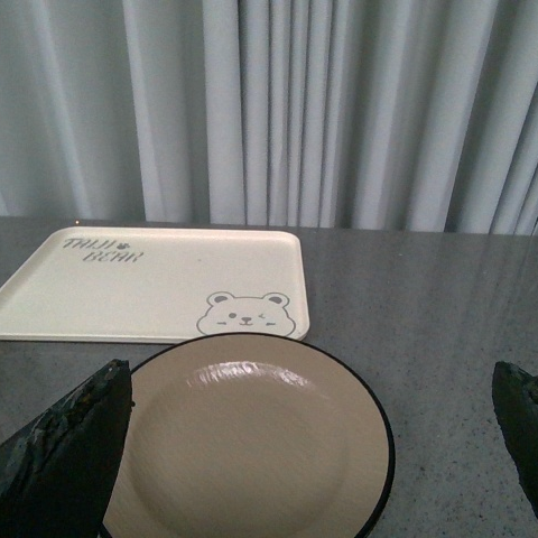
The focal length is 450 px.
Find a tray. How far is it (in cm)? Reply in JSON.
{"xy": [94, 285], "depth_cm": 57.6}
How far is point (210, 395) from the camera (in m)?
0.388
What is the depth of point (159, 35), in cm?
59.7
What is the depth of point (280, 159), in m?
0.675
